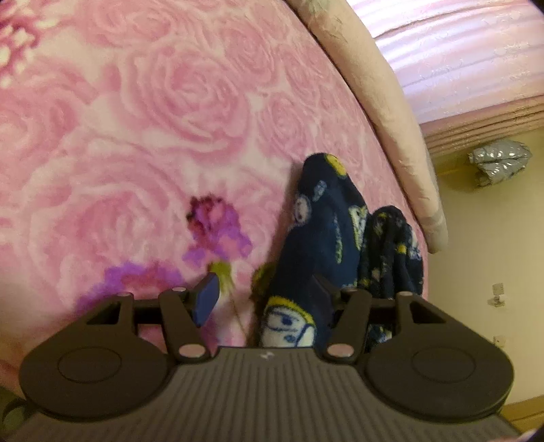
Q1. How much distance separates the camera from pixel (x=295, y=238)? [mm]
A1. 220 millimetres

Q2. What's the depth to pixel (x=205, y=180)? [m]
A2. 0.186 metres

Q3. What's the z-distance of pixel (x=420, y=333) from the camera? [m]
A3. 0.060 metres

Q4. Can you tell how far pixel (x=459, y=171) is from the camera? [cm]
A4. 185.4 centimetres

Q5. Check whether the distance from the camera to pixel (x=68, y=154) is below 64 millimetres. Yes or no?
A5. no

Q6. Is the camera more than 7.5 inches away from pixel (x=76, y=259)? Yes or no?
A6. no

